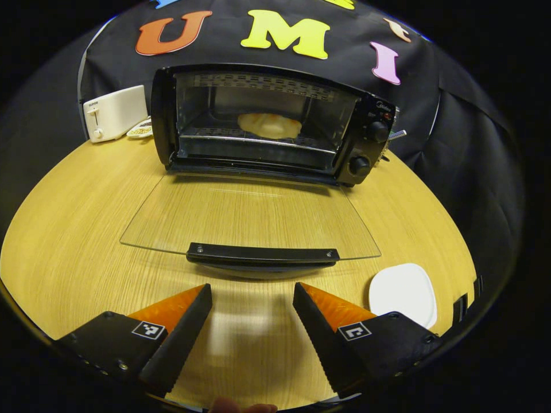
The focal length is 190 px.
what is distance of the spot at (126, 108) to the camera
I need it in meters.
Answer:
approximately 0.285 meters
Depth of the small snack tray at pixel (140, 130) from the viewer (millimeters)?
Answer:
approximately 328 millimeters
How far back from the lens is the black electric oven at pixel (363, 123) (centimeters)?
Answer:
approximately 20.4 centimeters
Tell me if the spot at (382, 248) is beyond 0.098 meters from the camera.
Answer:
yes
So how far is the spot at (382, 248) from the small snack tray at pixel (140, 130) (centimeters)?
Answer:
approximately 56.7 centimeters
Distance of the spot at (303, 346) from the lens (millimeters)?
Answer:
approximately 111 millimeters
